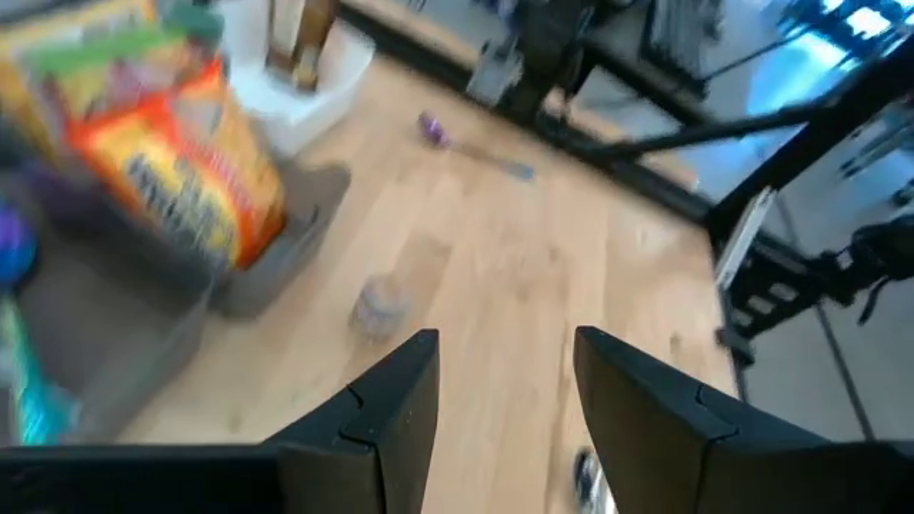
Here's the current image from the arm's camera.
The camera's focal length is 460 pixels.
- If you covered the half of the photo that doesn't show the part of the white bin at (306,113), which half would stay visible, left or right?
1. left
2. right
- 1
- Would someone who claims the yellow snack bag at (72,26) lies left of the image centre be mistaken?
1. yes
2. no
- 2
- If the white bin at (306,113) were slid straight up to the top edge of the photo, would it still be in the right half?
1. no
2. yes
- 1
